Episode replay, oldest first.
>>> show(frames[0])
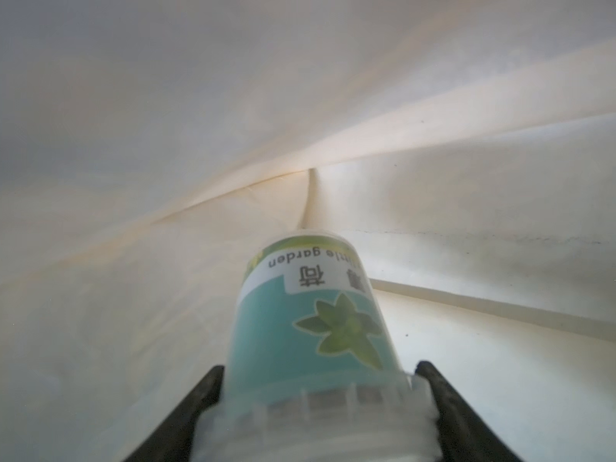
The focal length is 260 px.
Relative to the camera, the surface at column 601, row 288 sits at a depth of 13 cm.
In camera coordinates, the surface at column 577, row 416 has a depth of 12 cm.
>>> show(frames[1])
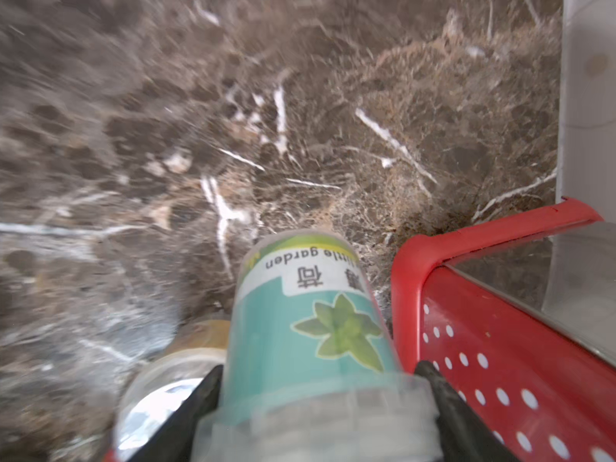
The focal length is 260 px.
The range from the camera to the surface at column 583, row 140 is 23 cm.
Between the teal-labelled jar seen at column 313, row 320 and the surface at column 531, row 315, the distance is 11 cm.
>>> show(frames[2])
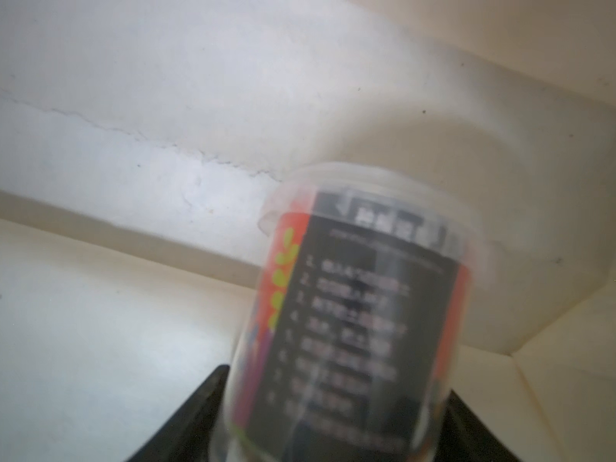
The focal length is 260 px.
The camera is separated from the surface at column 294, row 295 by 7 cm.
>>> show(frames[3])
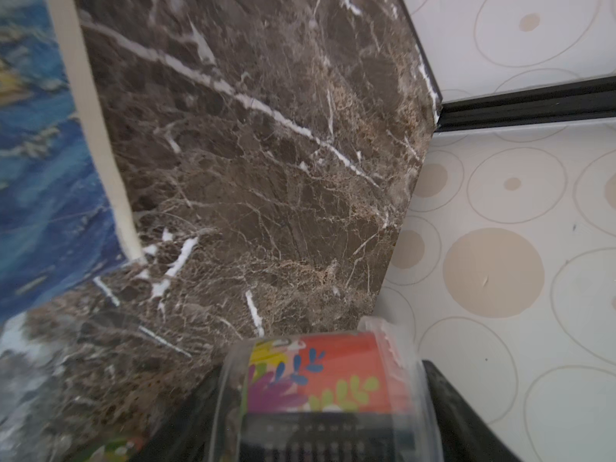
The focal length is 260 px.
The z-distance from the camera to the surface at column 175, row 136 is 15 cm.
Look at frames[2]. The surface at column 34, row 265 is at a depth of 11 cm.
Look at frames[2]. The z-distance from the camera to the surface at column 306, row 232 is 7 cm.
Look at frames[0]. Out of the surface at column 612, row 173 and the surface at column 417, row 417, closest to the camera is the surface at column 417, row 417.
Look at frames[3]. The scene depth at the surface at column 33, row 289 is 10 cm.
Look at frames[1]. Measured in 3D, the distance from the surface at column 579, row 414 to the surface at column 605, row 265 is 10 cm.
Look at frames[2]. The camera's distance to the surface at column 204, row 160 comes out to 11 cm.
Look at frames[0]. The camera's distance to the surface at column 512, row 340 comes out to 15 cm.
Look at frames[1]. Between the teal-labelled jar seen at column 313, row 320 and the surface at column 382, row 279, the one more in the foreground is the teal-labelled jar seen at column 313, row 320.
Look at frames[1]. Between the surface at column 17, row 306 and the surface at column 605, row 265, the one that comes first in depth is the surface at column 605, row 265.
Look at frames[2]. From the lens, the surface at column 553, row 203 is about 11 cm away.
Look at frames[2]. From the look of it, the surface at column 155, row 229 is 11 cm from the camera.
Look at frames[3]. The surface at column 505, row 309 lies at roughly 28 cm from the camera.
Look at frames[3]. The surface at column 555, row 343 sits 25 cm from the camera.
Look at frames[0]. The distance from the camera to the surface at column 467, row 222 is 18 cm.
